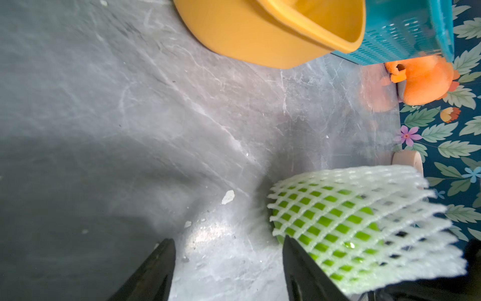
Is the target, the yellow tub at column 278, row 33, left or right of where the fingers are? Reply in plain English.
With the gripper as reference, the yellow tub sits to the right.

Determine the vertical component, in the gripper camera image, of the blue basket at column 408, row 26's offset from the gripper's pointing line. Reply in plain English.
In the end effector frame, the vertical misalignment between the approach axis and the blue basket is 116 mm up.

How far must I push the gripper forward so the fingertips line up with the yellow tub? Reply in plain English.
Looking down the gripper's axis, the fingertips are behind the yellow tub by 65 mm.

